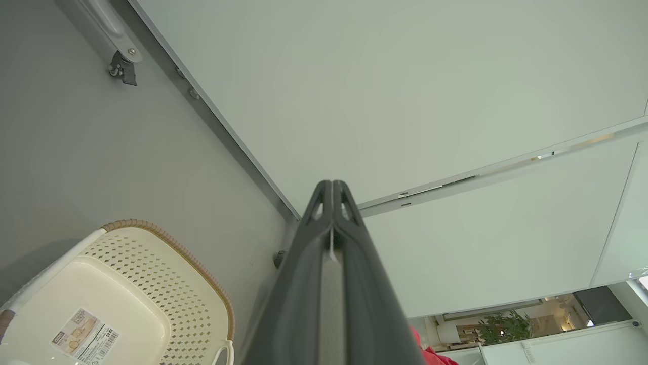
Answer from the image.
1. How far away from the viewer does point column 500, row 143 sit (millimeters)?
739 mm.
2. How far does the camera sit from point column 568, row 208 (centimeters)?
87.1 cm.
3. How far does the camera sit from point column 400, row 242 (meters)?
1.044 m.
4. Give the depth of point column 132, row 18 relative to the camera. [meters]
0.626 m.
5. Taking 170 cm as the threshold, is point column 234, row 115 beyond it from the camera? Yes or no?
No.
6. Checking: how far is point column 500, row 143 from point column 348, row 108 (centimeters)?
47.8 cm.
